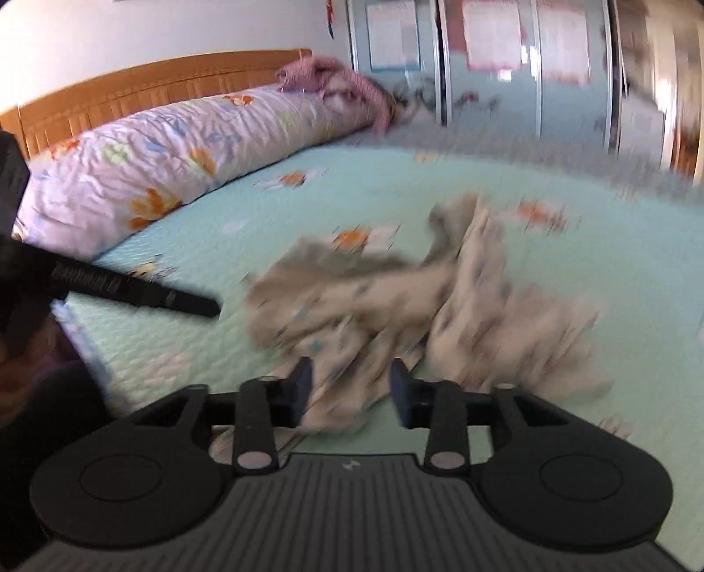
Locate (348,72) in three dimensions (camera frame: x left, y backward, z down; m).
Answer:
(0.027, -1.164, -0.896)

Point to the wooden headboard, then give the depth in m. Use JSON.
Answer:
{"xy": [131, 92], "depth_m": 0.842}

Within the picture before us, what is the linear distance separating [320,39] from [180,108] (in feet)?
5.086

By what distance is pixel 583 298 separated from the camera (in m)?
0.313

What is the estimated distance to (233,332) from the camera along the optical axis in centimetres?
32.3

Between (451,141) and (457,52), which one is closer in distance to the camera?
(451,141)

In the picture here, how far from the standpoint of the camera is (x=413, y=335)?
0.702ft

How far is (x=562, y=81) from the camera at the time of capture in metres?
1.560

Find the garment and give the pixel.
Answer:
[396,299]

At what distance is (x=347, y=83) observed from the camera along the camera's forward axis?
115.3 cm

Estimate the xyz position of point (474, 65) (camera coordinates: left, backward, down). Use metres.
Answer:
(-0.841, -1.808, -1.549)

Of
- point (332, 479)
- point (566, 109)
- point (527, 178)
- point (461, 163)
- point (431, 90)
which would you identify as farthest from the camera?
point (431, 90)

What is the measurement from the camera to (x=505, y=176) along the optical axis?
71.4cm

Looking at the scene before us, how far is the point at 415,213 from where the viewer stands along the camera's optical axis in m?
0.544

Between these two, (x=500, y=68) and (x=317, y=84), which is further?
(x=500, y=68)

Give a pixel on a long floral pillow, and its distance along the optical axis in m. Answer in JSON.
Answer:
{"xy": [175, 154], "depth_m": 0.663}

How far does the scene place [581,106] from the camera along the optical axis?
62.39 inches

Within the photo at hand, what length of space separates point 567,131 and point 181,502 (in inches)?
99.78

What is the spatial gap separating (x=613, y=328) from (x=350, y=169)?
0.706 metres

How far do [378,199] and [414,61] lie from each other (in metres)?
2.071
